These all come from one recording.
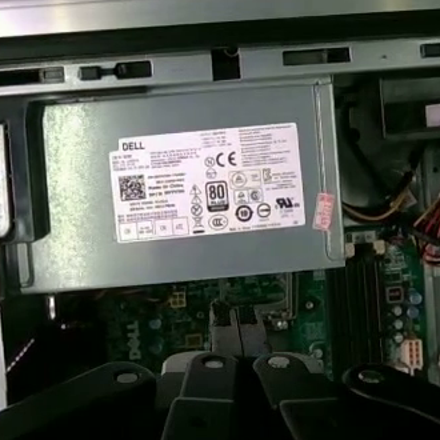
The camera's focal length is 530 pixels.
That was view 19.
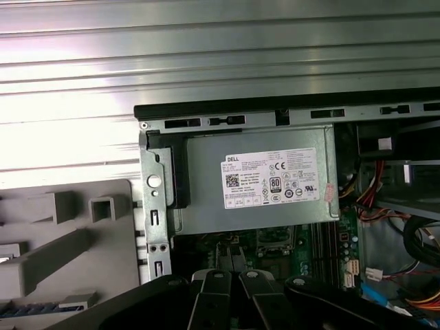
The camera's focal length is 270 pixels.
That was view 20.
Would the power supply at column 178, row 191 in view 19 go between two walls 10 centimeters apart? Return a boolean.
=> true
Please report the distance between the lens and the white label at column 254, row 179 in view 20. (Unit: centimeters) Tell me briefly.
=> The camera is 22 centimeters from the white label at column 254, row 179 in view 20.
